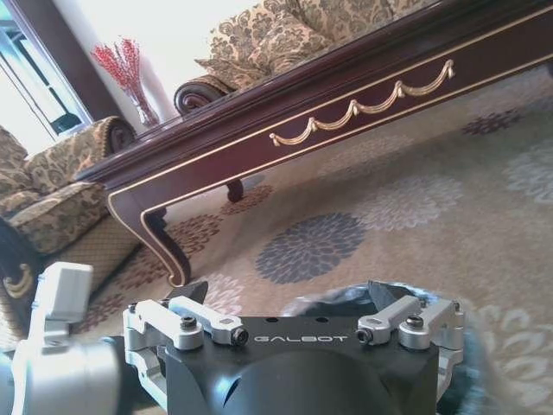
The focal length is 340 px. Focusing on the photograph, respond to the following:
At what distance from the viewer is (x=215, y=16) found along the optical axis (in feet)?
8.750

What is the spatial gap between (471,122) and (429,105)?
742 millimetres

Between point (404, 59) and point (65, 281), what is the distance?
0.778 m

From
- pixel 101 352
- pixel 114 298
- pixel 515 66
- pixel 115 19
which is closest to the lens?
pixel 101 352

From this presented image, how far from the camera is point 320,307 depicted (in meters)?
0.394

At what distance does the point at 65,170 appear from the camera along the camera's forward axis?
177.8 cm

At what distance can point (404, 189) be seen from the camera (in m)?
1.134

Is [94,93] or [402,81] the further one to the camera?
[94,93]

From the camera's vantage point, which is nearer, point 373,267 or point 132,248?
point 373,267

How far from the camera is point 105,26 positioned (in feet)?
9.366

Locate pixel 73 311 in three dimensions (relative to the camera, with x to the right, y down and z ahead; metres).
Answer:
(-0.144, 0.074, 0.243)

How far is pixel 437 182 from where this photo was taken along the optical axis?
108.0cm

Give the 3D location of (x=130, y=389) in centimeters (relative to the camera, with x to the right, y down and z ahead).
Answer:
(-10.9, 13.7, 25.5)

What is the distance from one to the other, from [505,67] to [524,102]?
0.781m

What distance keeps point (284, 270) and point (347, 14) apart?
1935mm

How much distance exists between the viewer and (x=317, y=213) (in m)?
1.271

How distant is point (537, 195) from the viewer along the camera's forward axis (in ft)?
2.691

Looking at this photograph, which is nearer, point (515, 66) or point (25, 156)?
point (515, 66)

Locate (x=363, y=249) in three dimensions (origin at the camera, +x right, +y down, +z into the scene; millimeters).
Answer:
(251, 110, 942)

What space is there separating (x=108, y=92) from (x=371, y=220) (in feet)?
9.716

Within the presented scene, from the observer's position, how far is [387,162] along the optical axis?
4.610 ft

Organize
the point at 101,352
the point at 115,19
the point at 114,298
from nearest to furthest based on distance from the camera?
the point at 101,352 → the point at 114,298 → the point at 115,19

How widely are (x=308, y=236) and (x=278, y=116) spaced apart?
443mm
